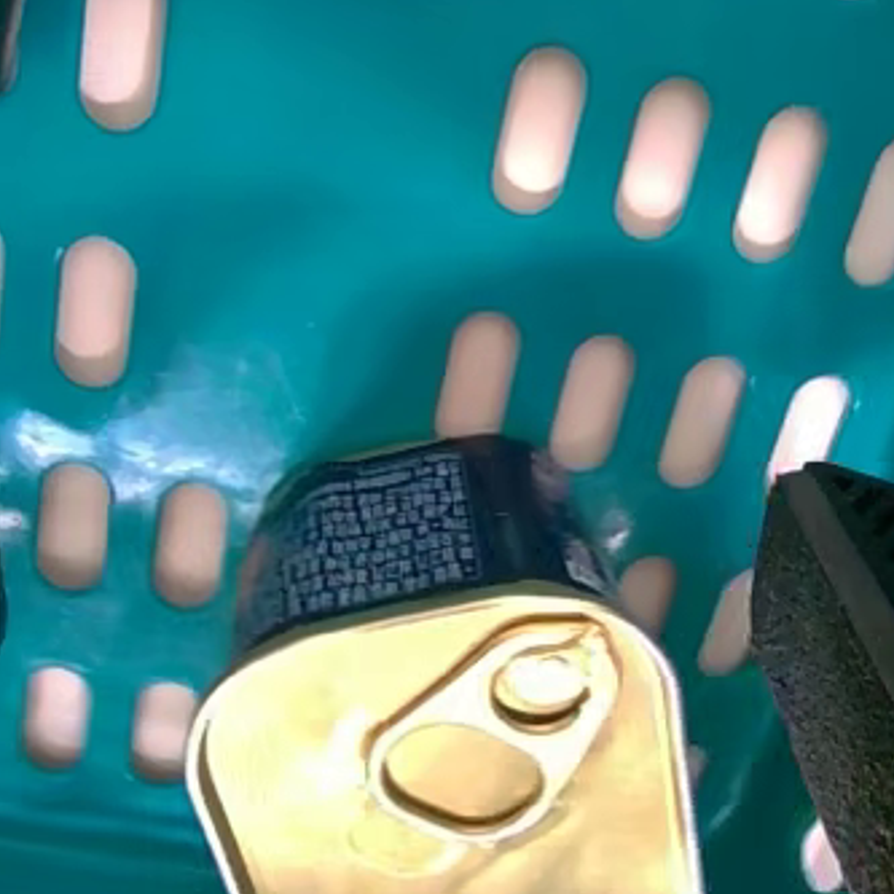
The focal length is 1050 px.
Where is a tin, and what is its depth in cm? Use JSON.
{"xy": [441, 793], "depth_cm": 12.4}
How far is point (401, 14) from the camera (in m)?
0.14
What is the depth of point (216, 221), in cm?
14.5
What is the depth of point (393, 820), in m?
0.12
